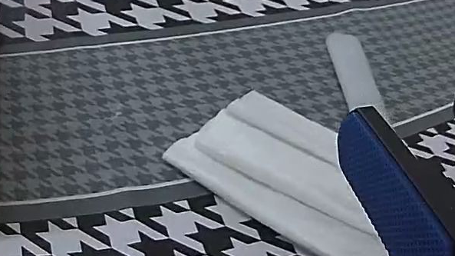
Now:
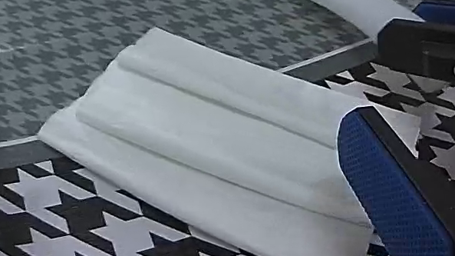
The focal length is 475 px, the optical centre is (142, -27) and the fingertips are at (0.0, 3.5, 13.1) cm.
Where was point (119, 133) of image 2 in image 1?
[226, 159]
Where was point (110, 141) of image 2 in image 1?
[219, 166]
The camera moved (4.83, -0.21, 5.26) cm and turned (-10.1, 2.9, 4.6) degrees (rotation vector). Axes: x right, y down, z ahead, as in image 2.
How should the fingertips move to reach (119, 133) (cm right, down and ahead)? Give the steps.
Match in image 1: (226, 159)
Lens distortion: too large to triangulate
Estimated depth ≈ 15.5 cm
Right of the camera ≈ -0.8 cm
Down from the camera ≈ 5.4 cm
From the fingertips = (right, down, depth) - fingertips = (-0.8, 5.4, 15.5) - (0.0, 3.5, 13.1) = (-0.8, 1.9, 2.4) cm
Between the fingers? no
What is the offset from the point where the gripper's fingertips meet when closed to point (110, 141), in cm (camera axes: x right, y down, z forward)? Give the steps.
Match in image 1: (219, 166)
Lens distortion: too large to triangulate
Estimated depth ≈ 15.4 cm
Right of the camera ≈ -1.1 cm
Down from the camera ≈ 5.7 cm
From the fingertips = (right, down, depth) - fingertips = (-1.1, 5.7, 15.4) - (0.0, 3.5, 13.1) = (-1.1, 2.2, 2.3) cm
Between the fingers? no
